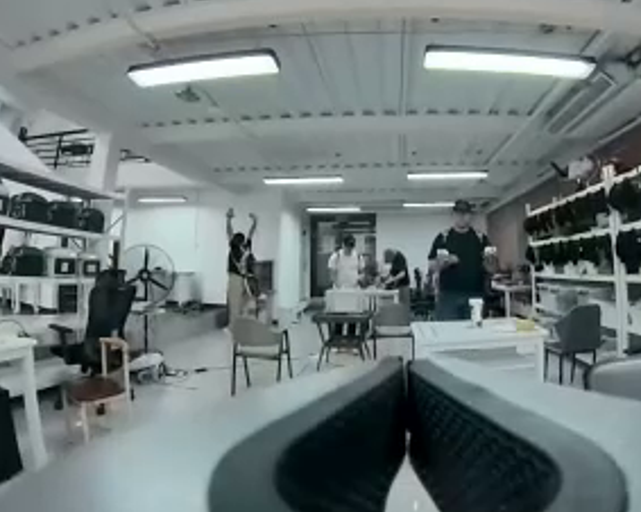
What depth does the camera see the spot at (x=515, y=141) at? Somewhere near 12.2 ft.
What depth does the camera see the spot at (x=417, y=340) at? Somewhere near 6.3 ft.
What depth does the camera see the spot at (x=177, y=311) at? Somewhere near 18.4 ft.
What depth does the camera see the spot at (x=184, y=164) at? Somewhere near 15.9 ft.
